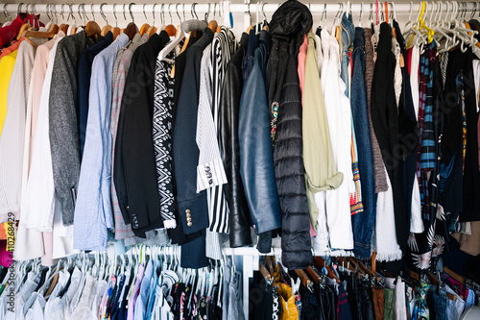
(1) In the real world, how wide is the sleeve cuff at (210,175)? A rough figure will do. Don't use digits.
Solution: ten centimetres
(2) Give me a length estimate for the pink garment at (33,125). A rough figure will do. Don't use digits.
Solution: seventy-one centimetres
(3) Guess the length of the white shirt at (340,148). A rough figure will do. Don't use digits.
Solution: sixty-six centimetres
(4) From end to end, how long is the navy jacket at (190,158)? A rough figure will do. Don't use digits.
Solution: seventy-one centimetres
